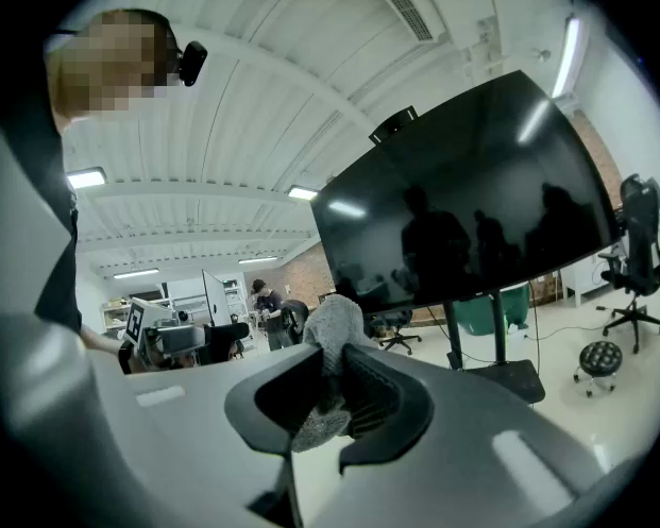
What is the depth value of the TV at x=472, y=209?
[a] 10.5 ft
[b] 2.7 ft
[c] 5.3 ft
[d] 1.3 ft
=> d
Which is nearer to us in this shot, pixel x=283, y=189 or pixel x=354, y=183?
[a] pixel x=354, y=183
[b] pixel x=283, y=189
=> a
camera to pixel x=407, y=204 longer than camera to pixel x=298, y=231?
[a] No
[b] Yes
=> a
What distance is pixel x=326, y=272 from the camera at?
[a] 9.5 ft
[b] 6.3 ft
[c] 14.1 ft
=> c
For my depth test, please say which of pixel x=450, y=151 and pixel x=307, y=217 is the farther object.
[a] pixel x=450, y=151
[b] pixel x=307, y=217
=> b
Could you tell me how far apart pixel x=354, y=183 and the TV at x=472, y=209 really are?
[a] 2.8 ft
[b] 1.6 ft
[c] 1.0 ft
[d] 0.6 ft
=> b
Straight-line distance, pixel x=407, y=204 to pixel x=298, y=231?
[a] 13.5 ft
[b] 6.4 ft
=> a
